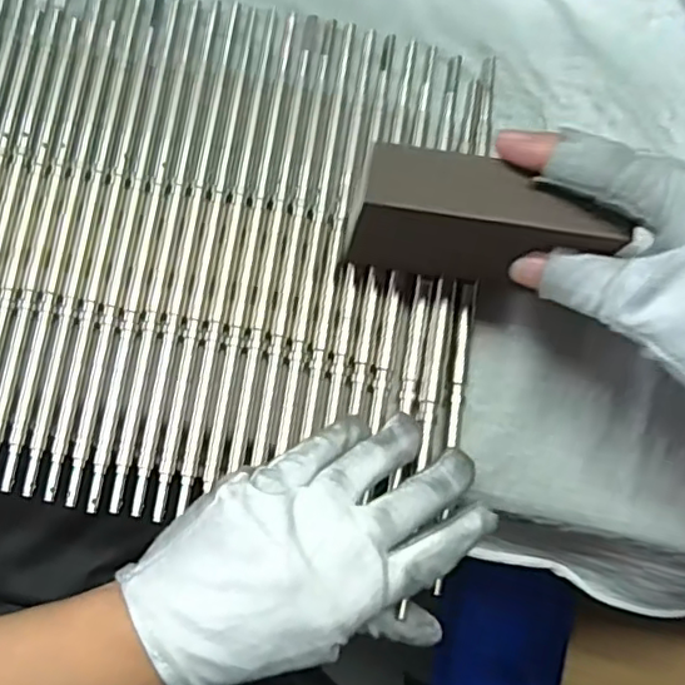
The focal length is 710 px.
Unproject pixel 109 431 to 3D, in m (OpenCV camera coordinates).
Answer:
(-0.106, 0.041, 0.302)

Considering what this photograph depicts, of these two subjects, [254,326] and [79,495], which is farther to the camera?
[254,326]

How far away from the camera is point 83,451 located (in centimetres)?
29.8

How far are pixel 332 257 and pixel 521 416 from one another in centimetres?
11.3

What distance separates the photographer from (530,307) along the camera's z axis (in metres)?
0.35

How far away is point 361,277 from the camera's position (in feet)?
1.13

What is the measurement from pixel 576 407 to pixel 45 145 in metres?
0.28

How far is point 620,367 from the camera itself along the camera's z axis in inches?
14.08

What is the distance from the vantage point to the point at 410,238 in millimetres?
355

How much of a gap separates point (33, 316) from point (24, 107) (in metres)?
0.11

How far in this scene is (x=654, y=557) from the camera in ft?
1.16

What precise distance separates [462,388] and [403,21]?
0.640 ft

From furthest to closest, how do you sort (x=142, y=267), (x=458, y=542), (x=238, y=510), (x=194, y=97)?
1. (x=194, y=97)
2. (x=142, y=267)
3. (x=458, y=542)
4. (x=238, y=510)

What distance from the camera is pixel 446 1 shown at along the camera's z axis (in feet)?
1.33

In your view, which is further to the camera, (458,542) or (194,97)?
(194,97)

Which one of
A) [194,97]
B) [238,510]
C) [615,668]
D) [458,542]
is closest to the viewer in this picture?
[238,510]

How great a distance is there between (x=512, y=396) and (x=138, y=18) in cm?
26.6

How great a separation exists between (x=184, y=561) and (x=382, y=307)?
150mm

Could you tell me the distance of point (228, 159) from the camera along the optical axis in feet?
1.15

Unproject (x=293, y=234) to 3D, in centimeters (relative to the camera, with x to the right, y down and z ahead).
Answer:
(-2.7, -5.0, 34.6)

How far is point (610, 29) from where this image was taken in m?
0.41

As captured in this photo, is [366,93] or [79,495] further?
[366,93]

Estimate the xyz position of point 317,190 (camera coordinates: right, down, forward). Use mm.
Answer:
(-16, -71, 355)
